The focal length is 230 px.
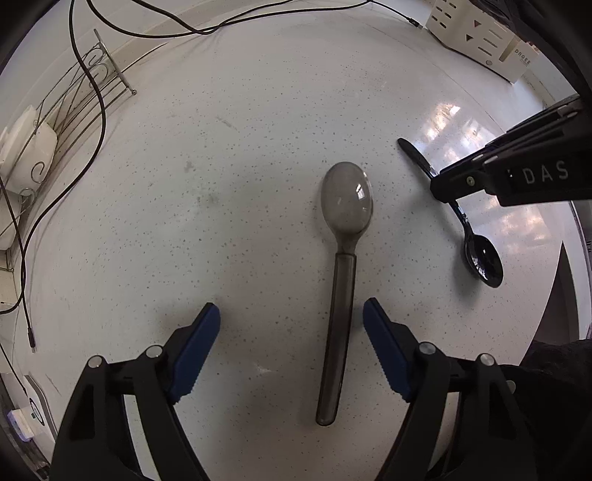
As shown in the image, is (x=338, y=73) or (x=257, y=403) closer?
(x=257, y=403)

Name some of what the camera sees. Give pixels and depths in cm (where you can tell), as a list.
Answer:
- grey spoon (342, 281): 12.2 cm
- holder (477, 37)

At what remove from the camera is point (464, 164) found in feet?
0.311

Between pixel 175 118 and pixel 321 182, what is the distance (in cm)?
13.4

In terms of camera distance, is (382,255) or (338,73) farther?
(338,73)

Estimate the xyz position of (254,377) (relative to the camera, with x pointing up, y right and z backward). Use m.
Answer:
(-0.075, -0.022, -0.116)

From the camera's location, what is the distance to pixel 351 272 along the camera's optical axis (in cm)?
12.3

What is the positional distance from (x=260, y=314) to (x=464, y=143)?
218 mm

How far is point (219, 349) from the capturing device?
0.119 meters

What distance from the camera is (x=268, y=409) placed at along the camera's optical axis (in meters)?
0.112

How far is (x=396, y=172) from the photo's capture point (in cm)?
13.8

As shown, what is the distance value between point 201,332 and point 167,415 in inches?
1.88

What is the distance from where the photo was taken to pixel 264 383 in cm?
11.6

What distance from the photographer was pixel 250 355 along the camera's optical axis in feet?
0.389

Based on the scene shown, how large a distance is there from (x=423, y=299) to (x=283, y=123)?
15.1cm

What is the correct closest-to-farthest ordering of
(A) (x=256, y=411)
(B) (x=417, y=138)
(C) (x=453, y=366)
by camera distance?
(C) (x=453, y=366) < (A) (x=256, y=411) < (B) (x=417, y=138)

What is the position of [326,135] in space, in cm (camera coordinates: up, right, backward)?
(7.8, 2.3, -14.3)

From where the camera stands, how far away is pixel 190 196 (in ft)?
0.443
